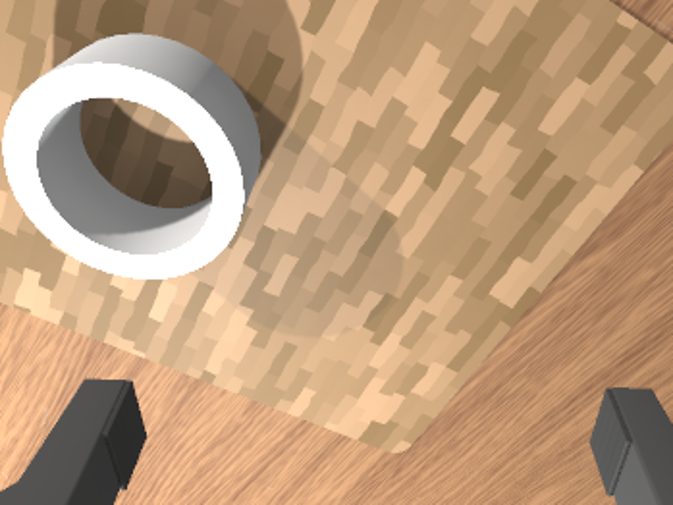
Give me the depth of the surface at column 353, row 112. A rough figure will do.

33 centimetres

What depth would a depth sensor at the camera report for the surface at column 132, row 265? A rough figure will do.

32 centimetres

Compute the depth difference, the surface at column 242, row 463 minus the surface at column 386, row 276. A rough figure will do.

9 centimetres

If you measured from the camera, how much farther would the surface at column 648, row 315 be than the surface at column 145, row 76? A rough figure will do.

10 centimetres

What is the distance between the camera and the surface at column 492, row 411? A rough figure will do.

43 centimetres

